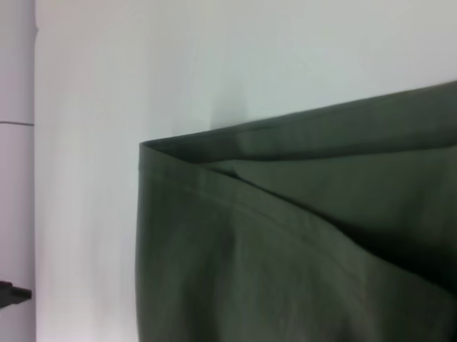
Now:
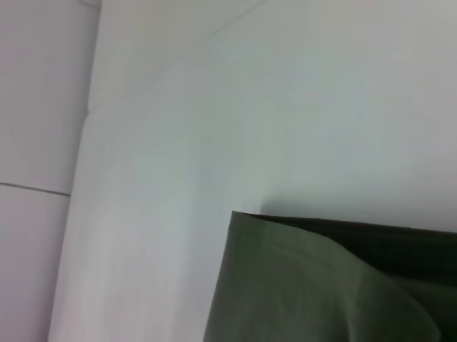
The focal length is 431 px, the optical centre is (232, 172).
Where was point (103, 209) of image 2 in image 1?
[65, 130]
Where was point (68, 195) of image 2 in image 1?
[32, 125]
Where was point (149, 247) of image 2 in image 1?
[112, 159]
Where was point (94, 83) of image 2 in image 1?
out of view
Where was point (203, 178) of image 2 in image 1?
[156, 70]
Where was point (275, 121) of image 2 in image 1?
out of view
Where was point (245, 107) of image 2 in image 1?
out of view
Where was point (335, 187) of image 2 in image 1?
[293, 40]
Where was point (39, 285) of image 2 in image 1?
[17, 220]
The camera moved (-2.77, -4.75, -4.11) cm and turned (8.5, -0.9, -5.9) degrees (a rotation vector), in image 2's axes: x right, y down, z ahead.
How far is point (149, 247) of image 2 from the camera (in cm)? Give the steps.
In image 1: (112, 159)
Lens distortion: small
Without the rotation = (112, 159) rotated by (-8.5, 0.9, 5.9) degrees = (117, 211)
Disparity in y = 211 - 247 = -36 px
Pixels from centre = 211 - 172 = 39 px
Depth = (focal length * move down - pixels from centre * move ahead) / disparity = (431 * (-4.75) - 39 * (-4.11)) / (-36) = (-2047.25 - (-160.29)) / (-36) = -1886.96 / (-36) = 52.4 cm
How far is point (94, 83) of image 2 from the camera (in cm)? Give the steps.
In image 1: out of view, so can't triangulate
Depth by eye ≈ 83.5 cm
